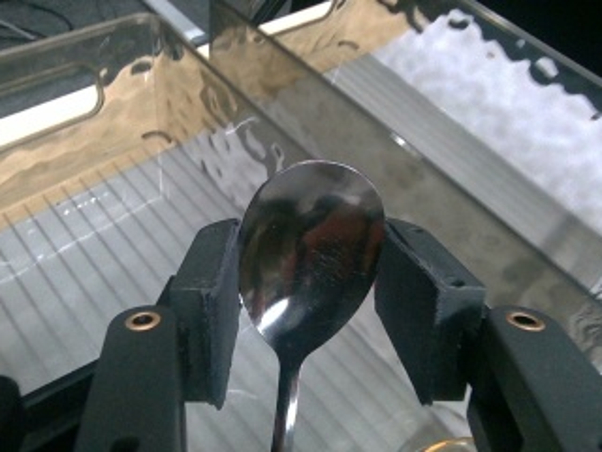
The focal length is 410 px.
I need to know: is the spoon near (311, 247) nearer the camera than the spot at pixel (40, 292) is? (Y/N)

Y

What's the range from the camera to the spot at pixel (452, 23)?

Roughly 11.2 inches

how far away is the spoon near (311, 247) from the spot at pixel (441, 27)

Roughly 10.3 inches

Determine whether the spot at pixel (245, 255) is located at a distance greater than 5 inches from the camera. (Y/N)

N

